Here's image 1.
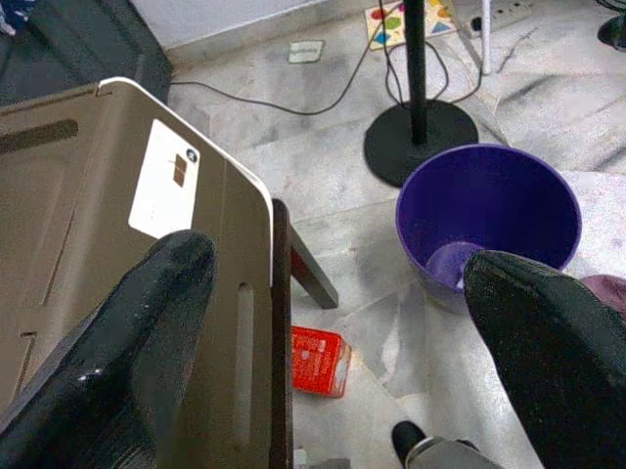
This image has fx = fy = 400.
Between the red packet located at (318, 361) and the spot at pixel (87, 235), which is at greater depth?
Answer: Of the red packet located at (318, 361) and the spot at pixel (87, 235), the more remote from the camera is the red packet located at (318, 361).
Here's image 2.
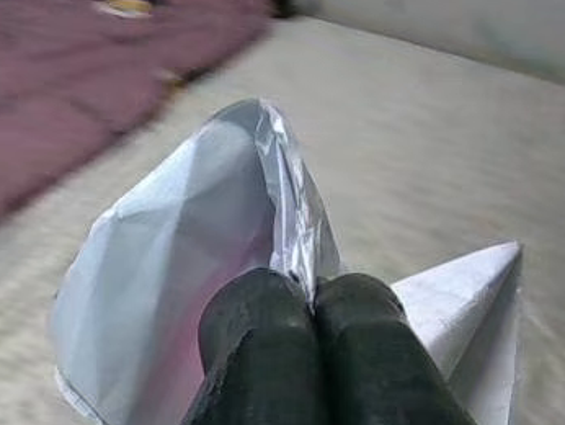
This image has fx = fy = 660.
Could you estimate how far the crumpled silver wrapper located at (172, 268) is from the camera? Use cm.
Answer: In this image, the depth of the crumpled silver wrapper located at (172, 268) is roughly 10.8 cm.
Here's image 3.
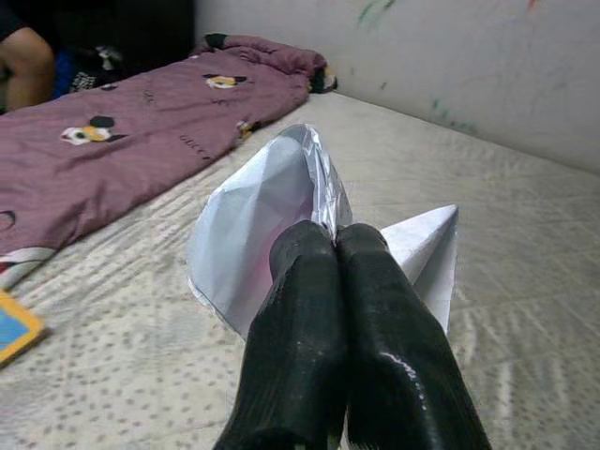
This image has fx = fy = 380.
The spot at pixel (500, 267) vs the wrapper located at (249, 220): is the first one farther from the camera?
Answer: yes
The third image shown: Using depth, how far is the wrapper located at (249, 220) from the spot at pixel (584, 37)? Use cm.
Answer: In the real scene, the wrapper located at (249, 220) and the spot at pixel (584, 37) are separated by 122.7 cm, point to point.
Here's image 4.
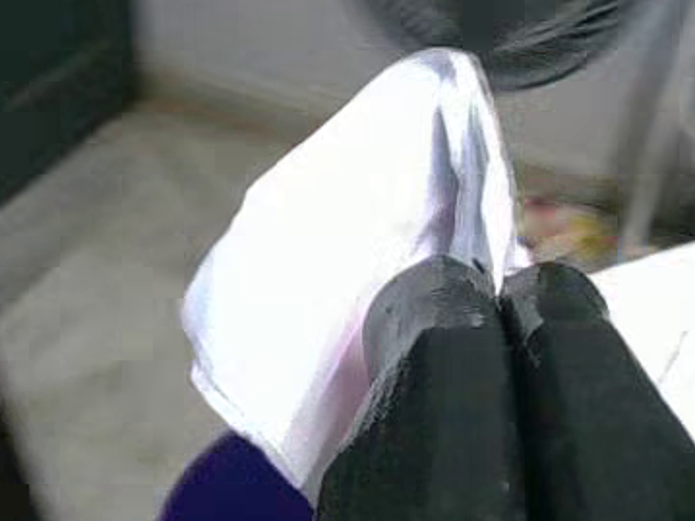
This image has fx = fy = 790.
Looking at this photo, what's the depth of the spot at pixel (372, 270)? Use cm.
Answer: The spot at pixel (372, 270) sits 11.6 cm from the camera.
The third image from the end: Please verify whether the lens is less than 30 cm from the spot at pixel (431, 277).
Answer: yes
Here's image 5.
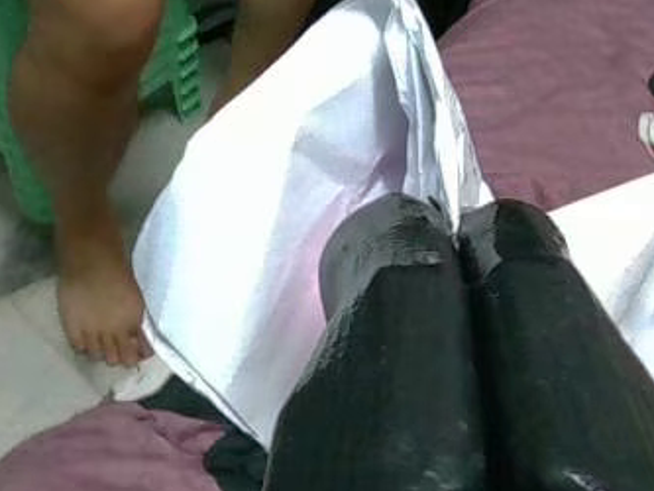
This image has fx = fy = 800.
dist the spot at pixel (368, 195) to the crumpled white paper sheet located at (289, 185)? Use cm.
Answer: The spot at pixel (368, 195) and the crumpled white paper sheet located at (289, 185) sit about 1.2 cm from each other.
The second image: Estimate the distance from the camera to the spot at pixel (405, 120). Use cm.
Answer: The distance between the lens and the spot at pixel (405, 120) is 104.3 cm.
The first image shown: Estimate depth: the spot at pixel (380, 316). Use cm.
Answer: The spot at pixel (380, 316) is at a depth of 86.7 cm.
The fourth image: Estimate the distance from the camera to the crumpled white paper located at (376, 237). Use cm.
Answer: The picture puts the crumpled white paper located at (376, 237) at a depth of 11.7 cm.
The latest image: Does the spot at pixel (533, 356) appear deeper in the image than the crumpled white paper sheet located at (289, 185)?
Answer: no
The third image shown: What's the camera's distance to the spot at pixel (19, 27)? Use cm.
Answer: The distance between the lens and the spot at pixel (19, 27) is 102.9 cm.
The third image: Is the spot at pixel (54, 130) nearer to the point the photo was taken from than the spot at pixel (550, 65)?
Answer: yes
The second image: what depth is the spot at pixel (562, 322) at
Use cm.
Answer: The picture puts the spot at pixel (562, 322) at a depth of 69.9 cm.
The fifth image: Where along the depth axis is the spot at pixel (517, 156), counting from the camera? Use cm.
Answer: The spot at pixel (517, 156) is at a depth of 56.3 cm.
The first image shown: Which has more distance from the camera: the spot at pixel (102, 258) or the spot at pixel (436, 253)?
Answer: Comparing the spot at pixel (102, 258) and the spot at pixel (436, 253), the more distant object is the spot at pixel (436, 253).
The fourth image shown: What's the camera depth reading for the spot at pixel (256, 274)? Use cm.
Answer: The camera's distance to the spot at pixel (256, 274) comes out to 11.9 cm.
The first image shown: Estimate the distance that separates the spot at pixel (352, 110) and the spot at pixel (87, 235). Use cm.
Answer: A straight line from the spot at pixel (352, 110) to the spot at pixel (87, 235) would be 97.6 cm long.
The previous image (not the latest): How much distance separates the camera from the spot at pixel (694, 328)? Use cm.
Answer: The camera sees the spot at pixel (694, 328) at a depth of 12.2 cm.
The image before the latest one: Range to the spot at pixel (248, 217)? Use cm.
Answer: From the lens, the spot at pixel (248, 217) is about 12.5 cm away.
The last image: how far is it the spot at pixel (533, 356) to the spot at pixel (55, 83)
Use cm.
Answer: Straight-line distance, the spot at pixel (533, 356) to the spot at pixel (55, 83): 72.5 cm.
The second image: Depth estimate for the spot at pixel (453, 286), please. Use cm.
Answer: The spot at pixel (453, 286) sits 12.2 cm from the camera.
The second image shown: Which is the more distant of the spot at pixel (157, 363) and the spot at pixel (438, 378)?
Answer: For the spot at pixel (157, 363) versus the spot at pixel (438, 378), the deeper object is the spot at pixel (157, 363).
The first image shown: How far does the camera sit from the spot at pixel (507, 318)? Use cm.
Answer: The z-distance from the camera to the spot at pixel (507, 318) is 8.4 cm.
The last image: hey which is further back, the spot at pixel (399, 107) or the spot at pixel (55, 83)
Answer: Ranking the spot at pixel (399, 107) and the spot at pixel (55, 83) by depth, the farther comes out as the spot at pixel (55, 83).
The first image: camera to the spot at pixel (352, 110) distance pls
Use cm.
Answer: The z-distance from the camera to the spot at pixel (352, 110) is 112.1 cm.
